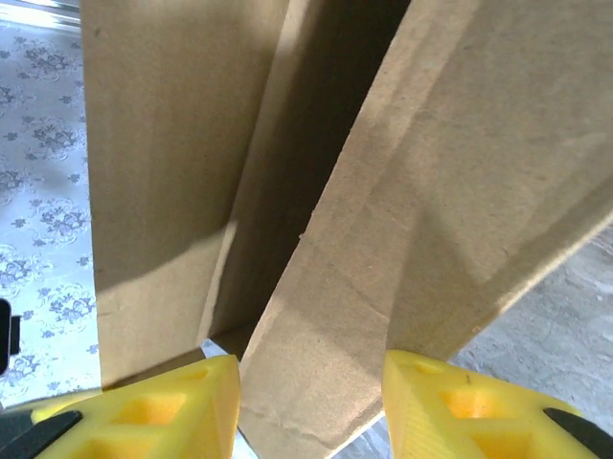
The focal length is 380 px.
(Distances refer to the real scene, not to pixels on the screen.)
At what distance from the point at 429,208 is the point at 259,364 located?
88 mm

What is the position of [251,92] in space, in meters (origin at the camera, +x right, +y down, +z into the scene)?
(-0.016, -0.039, 0.107)

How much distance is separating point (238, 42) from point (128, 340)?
0.11 metres

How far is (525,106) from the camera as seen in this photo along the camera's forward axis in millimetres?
61

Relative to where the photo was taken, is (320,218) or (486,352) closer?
(320,218)

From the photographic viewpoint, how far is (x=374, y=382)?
0.10 metres

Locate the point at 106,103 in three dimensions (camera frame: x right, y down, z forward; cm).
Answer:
(-4.4, -2.8, 8.1)

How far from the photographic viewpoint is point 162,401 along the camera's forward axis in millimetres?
72

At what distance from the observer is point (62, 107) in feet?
1.71

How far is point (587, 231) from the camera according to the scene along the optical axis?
61 millimetres

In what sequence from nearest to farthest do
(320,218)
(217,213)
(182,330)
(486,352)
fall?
1. (320,218)
2. (217,213)
3. (182,330)
4. (486,352)

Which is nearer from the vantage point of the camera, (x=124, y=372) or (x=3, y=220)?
(x=124, y=372)

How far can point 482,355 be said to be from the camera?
0.797 ft

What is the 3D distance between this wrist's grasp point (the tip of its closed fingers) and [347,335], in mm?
14

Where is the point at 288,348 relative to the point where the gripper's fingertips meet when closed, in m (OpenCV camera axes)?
(-0.007, 0.003, 0.026)

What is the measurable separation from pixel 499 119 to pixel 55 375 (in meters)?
0.56

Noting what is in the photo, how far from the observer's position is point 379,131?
0.08 m

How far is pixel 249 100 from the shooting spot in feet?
0.35

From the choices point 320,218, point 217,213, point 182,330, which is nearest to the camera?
point 320,218

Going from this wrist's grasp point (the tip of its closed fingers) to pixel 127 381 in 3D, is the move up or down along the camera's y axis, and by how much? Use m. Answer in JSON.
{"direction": "down", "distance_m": 0.028}

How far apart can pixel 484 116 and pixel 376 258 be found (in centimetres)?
3.8

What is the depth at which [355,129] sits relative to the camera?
0.08 m

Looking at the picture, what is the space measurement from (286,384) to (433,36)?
0.11 m

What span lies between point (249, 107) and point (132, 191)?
0.04 m

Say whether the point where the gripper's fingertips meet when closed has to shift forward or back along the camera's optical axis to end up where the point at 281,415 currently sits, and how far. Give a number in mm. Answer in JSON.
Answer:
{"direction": "forward", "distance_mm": 41}

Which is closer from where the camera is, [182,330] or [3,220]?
[182,330]

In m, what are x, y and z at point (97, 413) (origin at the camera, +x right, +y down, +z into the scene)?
(-0.037, 0.032, 0.064)
